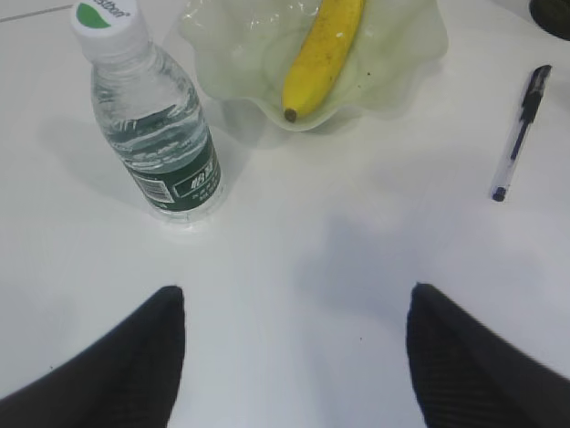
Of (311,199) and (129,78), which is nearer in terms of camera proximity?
(129,78)

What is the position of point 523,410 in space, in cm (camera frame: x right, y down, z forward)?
(3.5, 2.8, 6.6)

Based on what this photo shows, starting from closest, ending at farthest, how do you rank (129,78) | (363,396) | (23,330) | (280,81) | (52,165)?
(129,78), (363,396), (23,330), (52,165), (280,81)

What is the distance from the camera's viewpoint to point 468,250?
334mm

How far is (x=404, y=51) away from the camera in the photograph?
38.8 centimetres

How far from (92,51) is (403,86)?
0.776 feet

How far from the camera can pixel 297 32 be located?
431 millimetres

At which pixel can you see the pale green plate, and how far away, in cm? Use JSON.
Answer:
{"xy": [382, 60], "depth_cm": 40.9}

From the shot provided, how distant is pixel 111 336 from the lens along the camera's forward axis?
0.303 feet

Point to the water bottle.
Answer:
[154,122]

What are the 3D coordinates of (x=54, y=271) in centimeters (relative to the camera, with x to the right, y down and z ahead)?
(-16.9, 4.2, 33.3)

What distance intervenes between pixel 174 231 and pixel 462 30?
0.332m

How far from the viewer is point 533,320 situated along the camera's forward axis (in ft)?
1.021

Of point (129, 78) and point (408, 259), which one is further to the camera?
point (408, 259)

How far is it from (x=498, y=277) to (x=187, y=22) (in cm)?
31.8

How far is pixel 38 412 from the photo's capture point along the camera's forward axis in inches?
2.63

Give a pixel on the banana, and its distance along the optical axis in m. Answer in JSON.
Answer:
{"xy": [322, 48], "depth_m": 0.375}

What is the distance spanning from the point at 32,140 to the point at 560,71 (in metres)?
0.472

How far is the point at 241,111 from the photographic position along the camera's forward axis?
1.292 ft

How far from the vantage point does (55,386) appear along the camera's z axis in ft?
0.246
